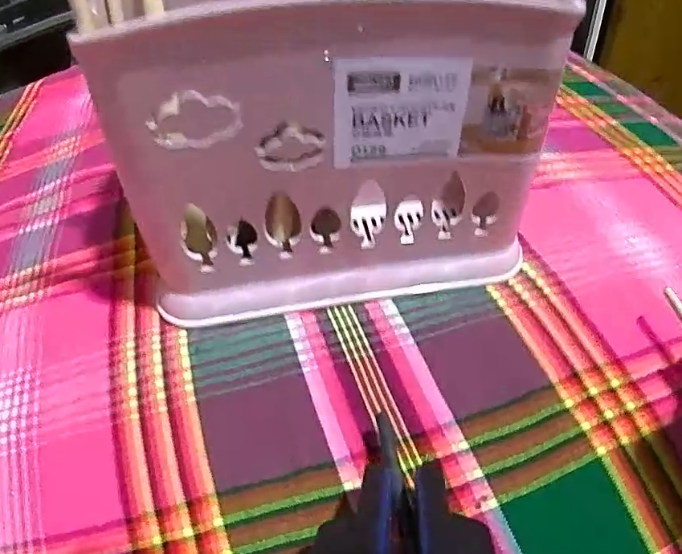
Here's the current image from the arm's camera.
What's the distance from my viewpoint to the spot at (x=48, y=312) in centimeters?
18.5
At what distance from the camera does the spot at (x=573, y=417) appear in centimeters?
14.2
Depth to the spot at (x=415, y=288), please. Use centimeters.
18.3
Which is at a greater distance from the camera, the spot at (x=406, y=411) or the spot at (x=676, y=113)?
spot at (x=676, y=113)
